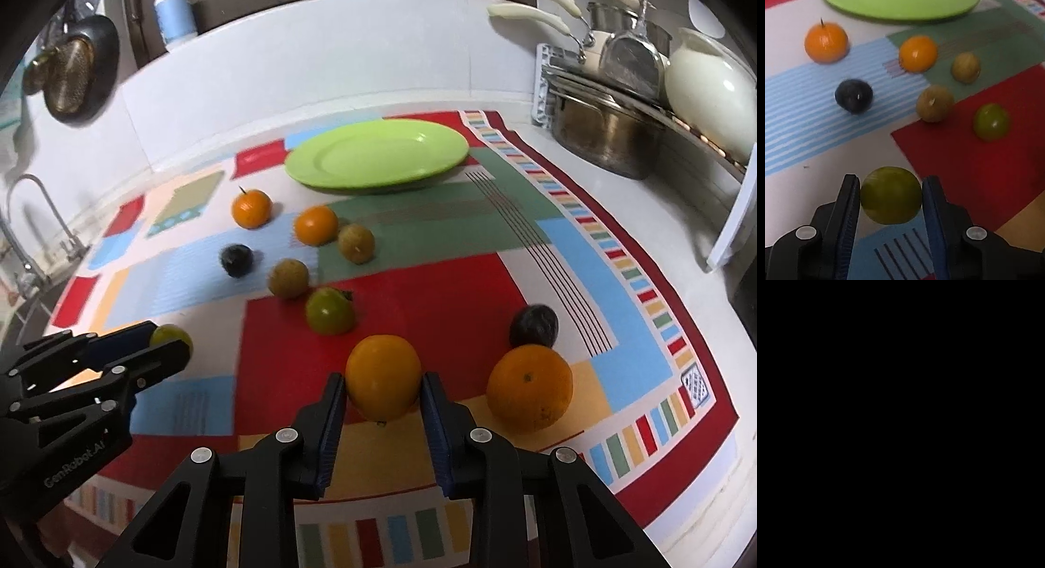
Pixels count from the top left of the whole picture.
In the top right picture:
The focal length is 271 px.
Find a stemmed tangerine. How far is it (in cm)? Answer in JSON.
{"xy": [827, 42], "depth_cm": 22.3}
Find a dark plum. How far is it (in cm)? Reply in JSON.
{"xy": [853, 96], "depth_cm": 19.2}
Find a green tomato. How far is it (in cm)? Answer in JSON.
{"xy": [991, 121], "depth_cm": 18.0}
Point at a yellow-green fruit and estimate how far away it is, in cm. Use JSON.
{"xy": [890, 194], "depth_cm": 11.4}
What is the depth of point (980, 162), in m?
0.184
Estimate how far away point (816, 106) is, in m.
0.211
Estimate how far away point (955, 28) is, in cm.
28.7
